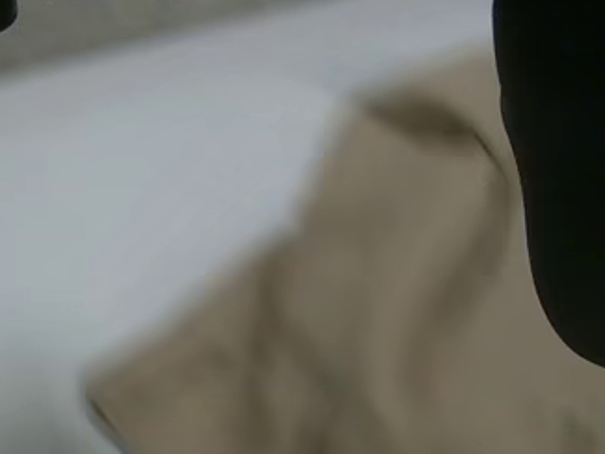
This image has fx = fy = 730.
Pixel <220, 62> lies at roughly 0.646 metres from the camera.
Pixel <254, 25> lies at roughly 0.748 metres from the camera.
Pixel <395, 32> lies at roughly 0.711 metres from the camera.
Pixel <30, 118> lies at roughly 0.562 metres from the camera.
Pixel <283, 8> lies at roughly 0.805 metres from the camera.
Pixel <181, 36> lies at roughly 0.730 metres from the camera.
